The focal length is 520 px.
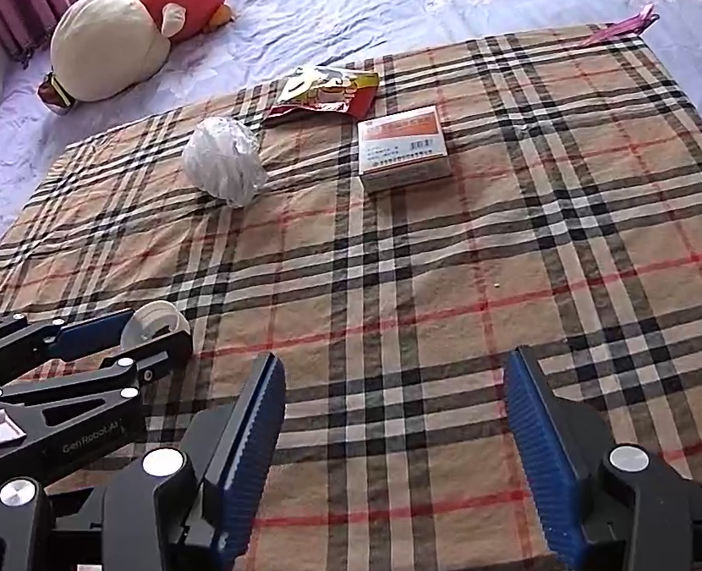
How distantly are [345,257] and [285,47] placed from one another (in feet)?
2.84

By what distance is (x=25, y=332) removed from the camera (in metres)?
0.22

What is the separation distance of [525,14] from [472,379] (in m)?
0.85

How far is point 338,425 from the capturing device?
210 mm

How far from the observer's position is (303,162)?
330 millimetres

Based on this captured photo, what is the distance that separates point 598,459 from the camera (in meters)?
0.08

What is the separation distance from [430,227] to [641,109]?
0.16 m

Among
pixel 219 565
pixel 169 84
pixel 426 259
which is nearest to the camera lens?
pixel 219 565

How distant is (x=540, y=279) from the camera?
22.1 centimetres

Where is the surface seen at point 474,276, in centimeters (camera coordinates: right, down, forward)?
(5.6, -0.4, 23.4)

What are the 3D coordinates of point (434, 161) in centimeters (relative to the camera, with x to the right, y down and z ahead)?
(4.5, -6.7, 27.5)

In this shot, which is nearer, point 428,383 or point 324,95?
point 428,383

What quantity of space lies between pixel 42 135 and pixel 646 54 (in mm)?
1301

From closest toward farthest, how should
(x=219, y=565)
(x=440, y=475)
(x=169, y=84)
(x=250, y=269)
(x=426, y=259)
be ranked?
(x=219, y=565)
(x=440, y=475)
(x=426, y=259)
(x=250, y=269)
(x=169, y=84)

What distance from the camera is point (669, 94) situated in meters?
0.27

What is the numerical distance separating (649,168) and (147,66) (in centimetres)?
115.0

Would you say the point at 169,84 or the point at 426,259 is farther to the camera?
the point at 169,84

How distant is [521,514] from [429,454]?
42 mm

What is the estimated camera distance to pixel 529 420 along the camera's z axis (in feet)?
0.32

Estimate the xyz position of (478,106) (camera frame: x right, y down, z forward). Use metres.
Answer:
(0.082, -0.116, 0.317)

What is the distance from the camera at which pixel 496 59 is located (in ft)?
1.15

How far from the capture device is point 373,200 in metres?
0.29
